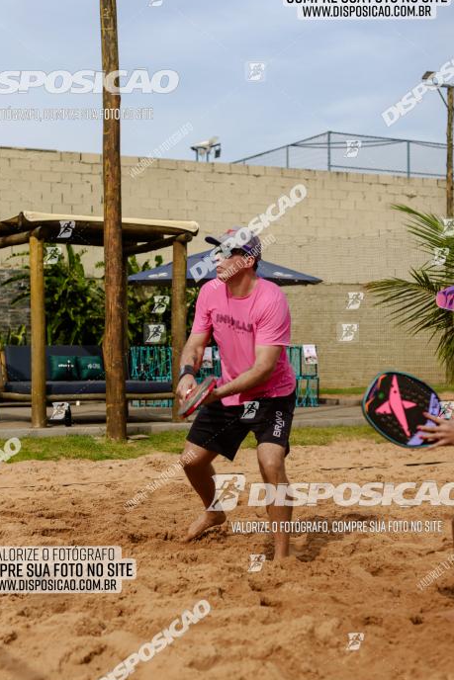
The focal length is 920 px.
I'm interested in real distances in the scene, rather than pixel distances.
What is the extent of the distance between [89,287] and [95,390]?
18.7 feet

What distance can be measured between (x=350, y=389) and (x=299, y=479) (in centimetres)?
1230

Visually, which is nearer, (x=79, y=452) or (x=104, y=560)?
(x=104, y=560)

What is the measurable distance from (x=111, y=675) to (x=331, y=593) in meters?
1.41

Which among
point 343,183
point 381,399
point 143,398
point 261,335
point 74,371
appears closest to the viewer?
point 381,399

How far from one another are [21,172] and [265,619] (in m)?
15.5

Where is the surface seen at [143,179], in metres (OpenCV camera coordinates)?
(-1.76, -3.40, 19.43)

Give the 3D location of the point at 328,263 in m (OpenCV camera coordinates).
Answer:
(2.32, -1.74, 20.95)

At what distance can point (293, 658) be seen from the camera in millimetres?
3575

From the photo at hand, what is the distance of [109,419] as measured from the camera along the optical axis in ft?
34.6

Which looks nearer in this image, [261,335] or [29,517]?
[261,335]

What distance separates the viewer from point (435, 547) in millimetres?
5523

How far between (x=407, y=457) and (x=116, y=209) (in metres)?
4.27

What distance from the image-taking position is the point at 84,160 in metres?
18.8

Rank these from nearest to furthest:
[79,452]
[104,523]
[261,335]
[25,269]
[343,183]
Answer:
[261,335] < [104,523] < [79,452] < [25,269] < [343,183]

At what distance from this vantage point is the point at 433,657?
362 cm

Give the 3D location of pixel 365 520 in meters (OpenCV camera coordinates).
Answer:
(0.96, 1.25, 6.36)

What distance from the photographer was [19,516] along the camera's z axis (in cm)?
632

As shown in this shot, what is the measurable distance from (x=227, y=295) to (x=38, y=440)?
572 cm

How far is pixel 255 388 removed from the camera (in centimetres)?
518

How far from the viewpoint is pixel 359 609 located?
4.23 meters

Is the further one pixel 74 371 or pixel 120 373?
pixel 74 371

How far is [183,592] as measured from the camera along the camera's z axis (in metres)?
4.48
